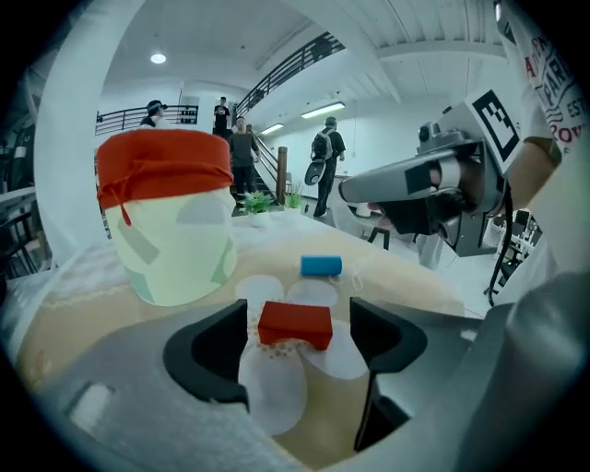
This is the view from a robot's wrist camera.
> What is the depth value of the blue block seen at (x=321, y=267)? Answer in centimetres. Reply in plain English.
The blue block seen at (x=321, y=267) sits about 20.1 cm away.
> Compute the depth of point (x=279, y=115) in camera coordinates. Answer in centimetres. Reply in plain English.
Around 337.5 cm.
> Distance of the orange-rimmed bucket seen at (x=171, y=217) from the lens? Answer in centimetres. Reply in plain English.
Its depth is about 10.2 cm.
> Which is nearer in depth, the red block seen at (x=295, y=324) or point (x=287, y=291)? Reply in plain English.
That's the red block seen at (x=295, y=324).
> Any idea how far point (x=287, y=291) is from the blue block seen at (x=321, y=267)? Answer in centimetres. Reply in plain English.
approx 6.1 cm
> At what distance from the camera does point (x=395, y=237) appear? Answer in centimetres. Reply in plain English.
Somewhere near 234.4 cm.
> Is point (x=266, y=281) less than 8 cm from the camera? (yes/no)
No.
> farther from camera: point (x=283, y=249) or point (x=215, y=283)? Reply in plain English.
The farther one is point (x=283, y=249).
